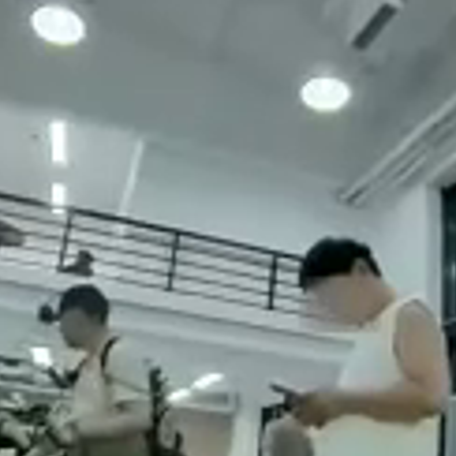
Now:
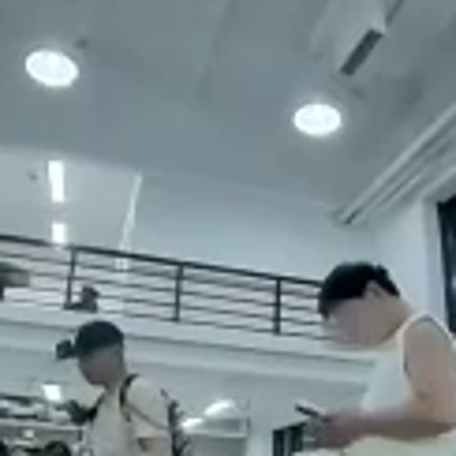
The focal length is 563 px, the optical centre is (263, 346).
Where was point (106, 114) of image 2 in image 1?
[112, 75]
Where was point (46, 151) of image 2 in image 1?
[49, 111]
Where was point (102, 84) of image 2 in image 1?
[110, 44]
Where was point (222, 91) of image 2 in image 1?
[230, 60]
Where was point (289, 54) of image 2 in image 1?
[301, 25]
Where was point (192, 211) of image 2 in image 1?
[194, 180]
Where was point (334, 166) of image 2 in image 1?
[339, 143]
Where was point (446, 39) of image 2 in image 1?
out of view
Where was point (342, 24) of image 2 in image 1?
out of view
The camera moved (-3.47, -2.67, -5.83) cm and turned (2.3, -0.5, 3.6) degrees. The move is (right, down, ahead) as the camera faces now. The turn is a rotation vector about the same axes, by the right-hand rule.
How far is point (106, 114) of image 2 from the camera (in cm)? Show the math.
Same point in image 1: (112, 75)
Lens distortion: too large to triangulate
Depth by eye ≈ 659.9 cm
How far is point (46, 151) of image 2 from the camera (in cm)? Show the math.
Same point in image 1: (49, 111)
Lens distortion: too large to triangulate
Depth by eye ≈ 694.0 cm
